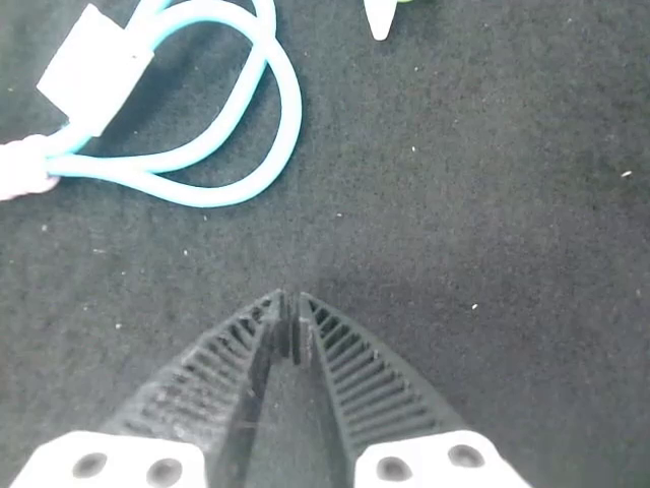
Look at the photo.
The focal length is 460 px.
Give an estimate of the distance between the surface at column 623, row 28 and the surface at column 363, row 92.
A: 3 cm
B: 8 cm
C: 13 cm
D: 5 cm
B: 8 cm

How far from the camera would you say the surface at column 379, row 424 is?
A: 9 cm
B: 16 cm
A: 9 cm

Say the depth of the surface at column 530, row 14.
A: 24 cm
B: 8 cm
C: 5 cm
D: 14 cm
D: 14 cm

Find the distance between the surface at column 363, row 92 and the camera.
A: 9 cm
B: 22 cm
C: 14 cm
C: 14 cm

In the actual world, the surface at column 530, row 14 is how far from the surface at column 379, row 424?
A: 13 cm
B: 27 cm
A: 13 cm

